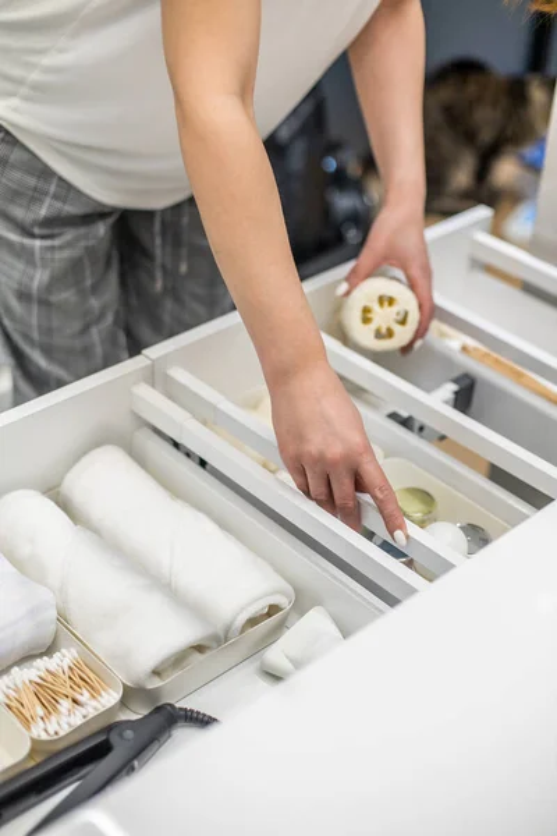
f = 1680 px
At what distance from the camera does the drawer divider @ (273, 485) appear?
157 centimetres.
At what distance from the camera does the white plastic container @ (100, 672) appear?
145 centimetres.
At what distance from the camera does the plastic tray @ (204, 668) appear?
148 centimetres.
At what distance from the camera does the white towel @ (174, 541) appear?
158 centimetres.
open gripper how much for the white plastic container @ (100, 672)?
9 centimetres.
